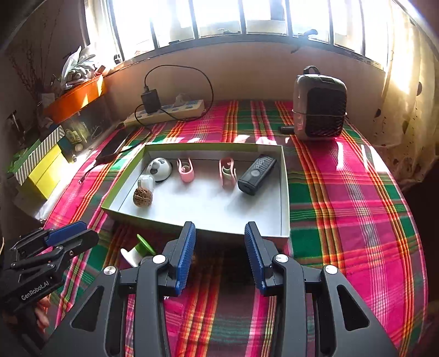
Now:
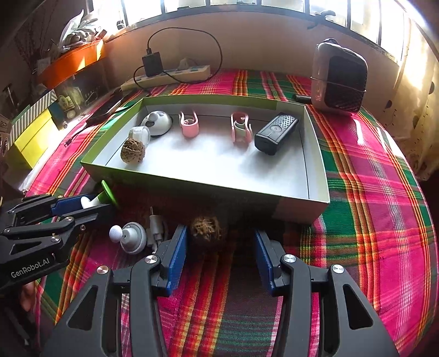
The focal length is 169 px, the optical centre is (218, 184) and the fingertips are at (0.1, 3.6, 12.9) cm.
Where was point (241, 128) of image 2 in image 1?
[227, 173]
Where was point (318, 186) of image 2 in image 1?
[285, 222]
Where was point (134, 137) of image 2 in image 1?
[142, 186]
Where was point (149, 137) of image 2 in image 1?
[154, 182]
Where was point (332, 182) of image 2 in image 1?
[304, 213]
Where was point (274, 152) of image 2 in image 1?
[253, 193]
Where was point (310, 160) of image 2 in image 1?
[283, 198]
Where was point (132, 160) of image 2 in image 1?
[143, 205]
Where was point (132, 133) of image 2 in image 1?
[140, 182]
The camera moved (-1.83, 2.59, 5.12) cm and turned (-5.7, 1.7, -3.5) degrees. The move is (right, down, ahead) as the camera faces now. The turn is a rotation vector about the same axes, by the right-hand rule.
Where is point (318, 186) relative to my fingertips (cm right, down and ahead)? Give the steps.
Same point in image 1: (285, 222)
Lens distortion: too large to triangulate
Depth by eye ~ 12.2 cm
Right of the camera ~ 8.2 cm
Down from the camera ~ 0.2 cm
From the fingertips = (right, down, depth) - fingertips = (8.2, 0.2, 12.2) - (0.1, 3.6, 12.9) = (8.1, -3.4, -0.7) cm
Between the fingers? no
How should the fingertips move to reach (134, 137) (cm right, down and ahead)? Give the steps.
Same point in image 1: (142, 186)
Lens distortion: too large to triangulate
Depth by eye ~ 17.7 cm
Right of the camera ~ -9.9 cm
Down from the camera ~ -5.5 cm
From the fingertips = (right, down, depth) - fingertips = (-9.9, -5.5, 17.7) - (0.1, 3.6, 12.9) = (-10.0, -9.1, 4.8) cm
Between the fingers? no
